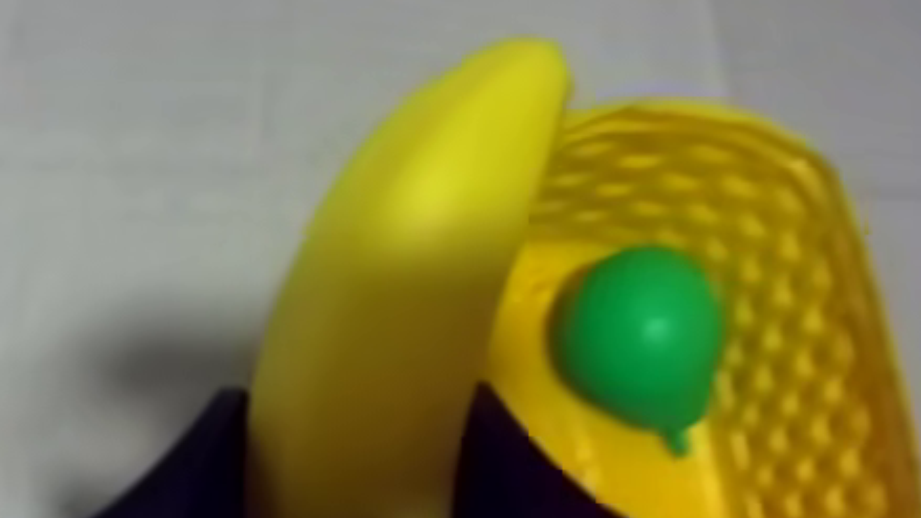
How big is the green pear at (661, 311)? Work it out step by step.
True span ≈ 6.7 cm
Edges: (603, 408), (693, 259)
Span in the image = √((693 − 603)² + (408 − 259)²) = 174 px
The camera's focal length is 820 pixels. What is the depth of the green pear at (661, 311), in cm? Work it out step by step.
Distance = focal length × true span ÷ span in the image = 820 × 6.7 ÷ 174 = 31.6 cm
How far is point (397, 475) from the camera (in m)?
0.106
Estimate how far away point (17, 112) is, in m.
0.335
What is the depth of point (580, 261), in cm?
34.4
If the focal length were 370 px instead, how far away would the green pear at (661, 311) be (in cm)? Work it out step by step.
Distance = focal length × true span ÷ span in the image = 370 × 6.7 ÷ 174 = 14.2 cm
